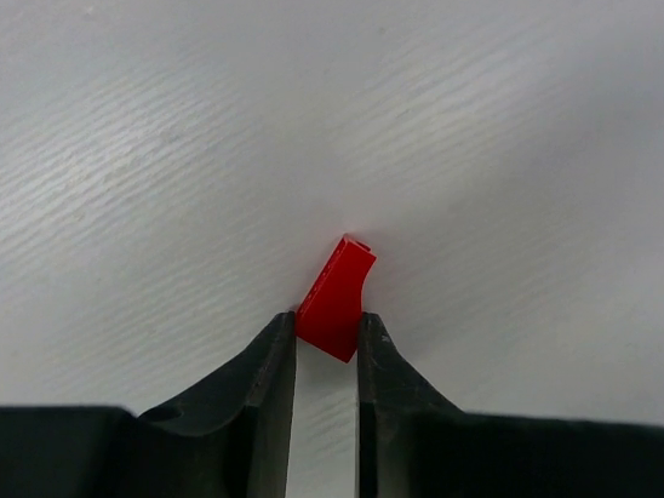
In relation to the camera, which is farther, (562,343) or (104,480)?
(562,343)

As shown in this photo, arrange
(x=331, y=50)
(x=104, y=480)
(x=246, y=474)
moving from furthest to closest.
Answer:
(x=331, y=50) → (x=246, y=474) → (x=104, y=480)

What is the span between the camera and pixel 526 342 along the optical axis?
0.154 meters

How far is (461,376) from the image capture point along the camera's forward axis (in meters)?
0.154

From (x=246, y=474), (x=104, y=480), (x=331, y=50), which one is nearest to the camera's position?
(x=104, y=480)

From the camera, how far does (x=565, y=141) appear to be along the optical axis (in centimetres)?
14.4

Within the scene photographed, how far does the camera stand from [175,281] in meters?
0.145

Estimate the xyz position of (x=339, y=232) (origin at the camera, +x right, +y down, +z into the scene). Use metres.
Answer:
(0.002, -0.005, 0.145)

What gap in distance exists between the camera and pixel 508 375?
0.509 ft

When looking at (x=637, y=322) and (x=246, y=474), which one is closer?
(x=246, y=474)

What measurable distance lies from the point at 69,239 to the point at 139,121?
4.1cm

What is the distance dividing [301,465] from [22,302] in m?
0.102

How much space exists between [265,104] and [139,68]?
0.036 metres

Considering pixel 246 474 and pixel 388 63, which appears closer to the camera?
pixel 246 474

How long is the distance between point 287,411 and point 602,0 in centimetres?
14.5

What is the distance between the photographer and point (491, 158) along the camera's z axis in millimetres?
143

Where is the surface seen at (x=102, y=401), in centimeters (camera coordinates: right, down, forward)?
(-7.4, 4.9, 15.0)

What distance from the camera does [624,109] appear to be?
14.3cm

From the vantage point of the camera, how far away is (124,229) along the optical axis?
14.1 centimetres

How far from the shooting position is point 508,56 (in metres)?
0.139

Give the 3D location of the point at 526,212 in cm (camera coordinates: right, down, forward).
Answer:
(6.0, -1.1, 14.7)

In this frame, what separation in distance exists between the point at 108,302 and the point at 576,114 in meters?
0.153

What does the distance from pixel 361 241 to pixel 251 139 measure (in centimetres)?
4.4
